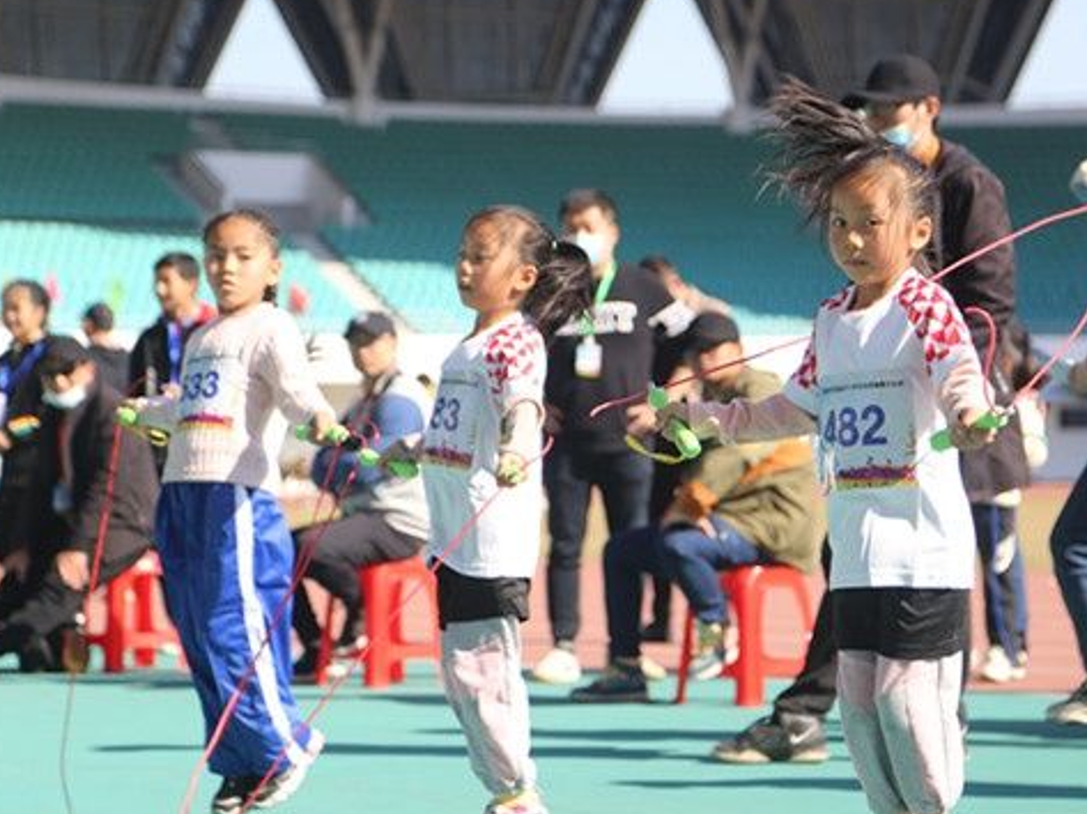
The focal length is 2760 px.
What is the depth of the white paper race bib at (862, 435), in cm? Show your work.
Endpoints: (867, 378), (867, 488)
Real span ~ 21.7 cm
Apparent span = 488 - 378 = 110 px
Distance from the camera = focal length * real span / apparent span = 2760 * 21.7 / 110 = 544.5 cm
